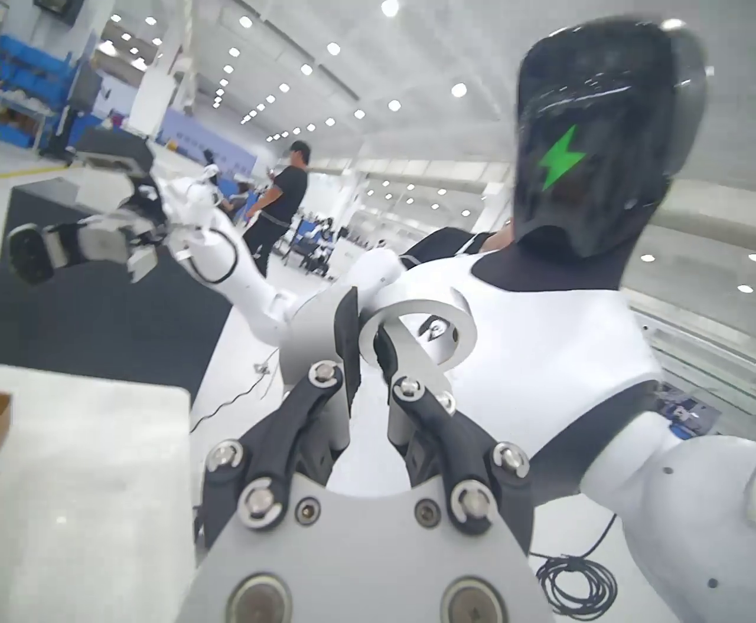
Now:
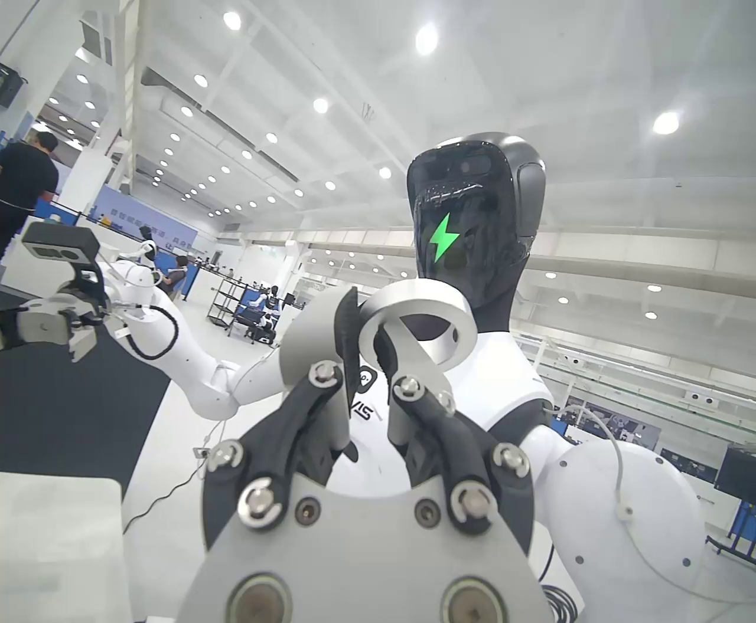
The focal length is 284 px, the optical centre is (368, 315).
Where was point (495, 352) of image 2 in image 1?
[604, 316]
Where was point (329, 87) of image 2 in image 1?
out of view
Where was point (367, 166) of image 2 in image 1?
[438, 82]
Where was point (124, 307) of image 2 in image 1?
[184, 227]
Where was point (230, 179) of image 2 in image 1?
[289, 98]
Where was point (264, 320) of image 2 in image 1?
[319, 252]
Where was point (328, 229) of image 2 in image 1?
[388, 157]
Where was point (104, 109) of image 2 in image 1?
[164, 24]
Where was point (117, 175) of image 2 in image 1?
[180, 96]
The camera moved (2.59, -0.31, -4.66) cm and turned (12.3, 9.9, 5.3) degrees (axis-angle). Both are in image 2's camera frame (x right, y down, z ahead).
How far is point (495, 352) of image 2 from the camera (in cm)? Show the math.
In image 1: (604, 316)
Lens distortion: too large to triangulate
Estimated depth ≈ 33.8 cm
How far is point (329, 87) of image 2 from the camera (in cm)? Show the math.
In image 1: out of view, so can't triangulate
Estimated depth ≈ 450.2 cm
